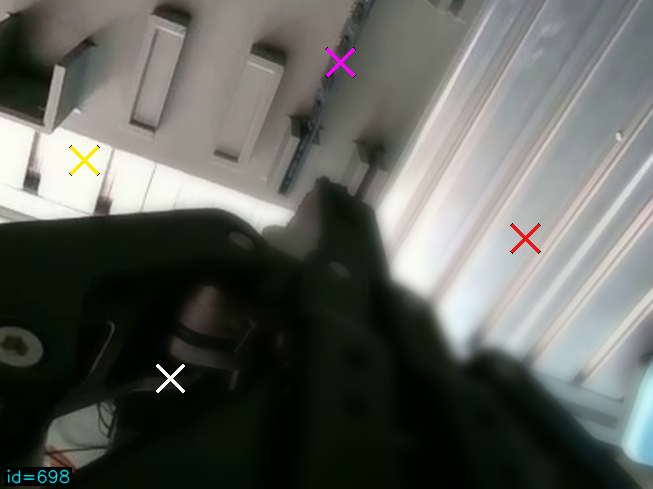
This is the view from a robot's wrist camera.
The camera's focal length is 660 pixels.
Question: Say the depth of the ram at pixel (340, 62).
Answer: 30.9 cm

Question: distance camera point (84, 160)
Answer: 34.5 cm

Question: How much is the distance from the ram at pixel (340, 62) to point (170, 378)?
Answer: 23.0 cm

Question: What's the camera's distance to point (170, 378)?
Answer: 10.8 cm

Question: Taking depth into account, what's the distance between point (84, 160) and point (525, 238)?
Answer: 24.7 cm

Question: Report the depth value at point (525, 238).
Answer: 38.0 cm

